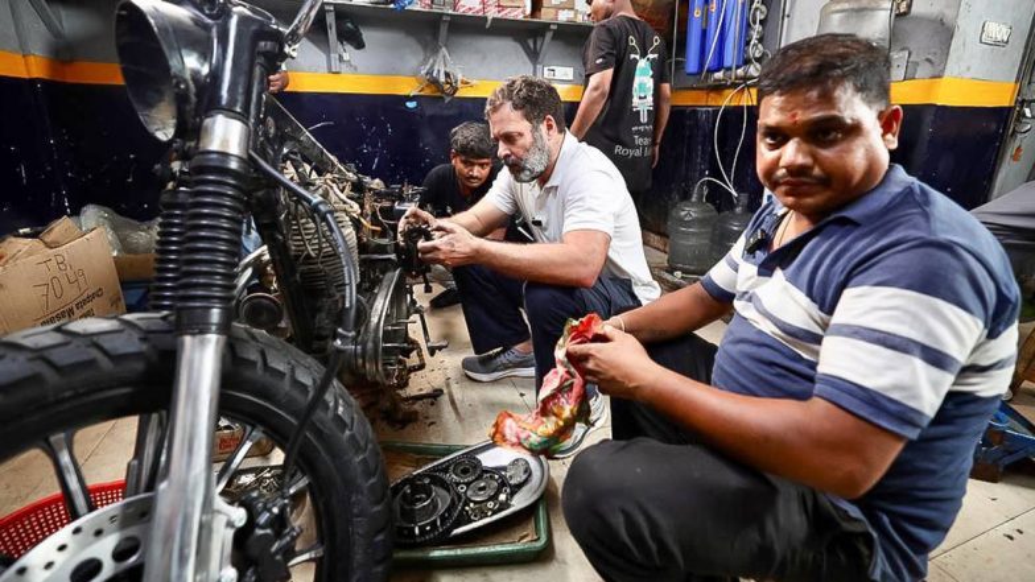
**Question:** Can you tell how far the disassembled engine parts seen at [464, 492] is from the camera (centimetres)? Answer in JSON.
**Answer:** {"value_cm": 148}

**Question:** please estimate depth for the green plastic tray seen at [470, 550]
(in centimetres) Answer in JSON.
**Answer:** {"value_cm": 135}

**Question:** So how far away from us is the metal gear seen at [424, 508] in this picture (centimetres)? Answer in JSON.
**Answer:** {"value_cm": 141}

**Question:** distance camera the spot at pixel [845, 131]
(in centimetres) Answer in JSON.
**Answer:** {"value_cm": 95}

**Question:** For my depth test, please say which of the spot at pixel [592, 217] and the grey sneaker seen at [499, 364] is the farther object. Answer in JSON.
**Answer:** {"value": "grey sneaker seen at [499, 364]"}

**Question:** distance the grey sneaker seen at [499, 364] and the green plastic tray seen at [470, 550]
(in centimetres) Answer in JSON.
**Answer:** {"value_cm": 91}

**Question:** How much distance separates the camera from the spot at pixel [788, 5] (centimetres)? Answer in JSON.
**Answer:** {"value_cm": 300}

